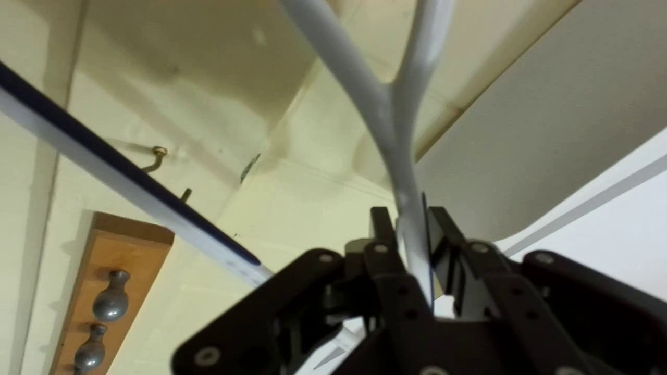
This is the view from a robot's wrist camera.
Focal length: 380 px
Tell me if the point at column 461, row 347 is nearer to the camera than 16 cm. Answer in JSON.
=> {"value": true}
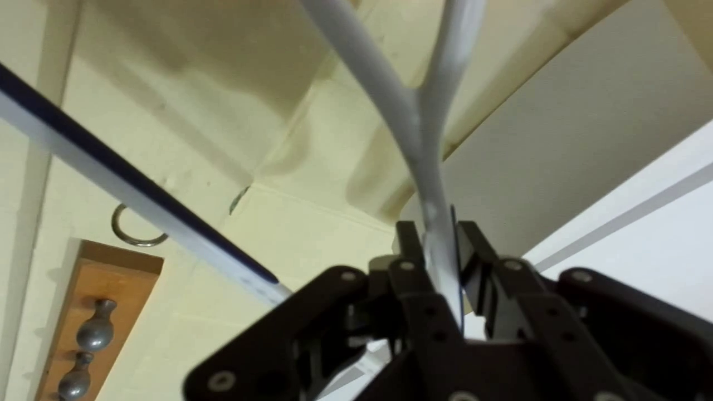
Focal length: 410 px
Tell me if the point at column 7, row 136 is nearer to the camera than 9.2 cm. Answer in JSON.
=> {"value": false}
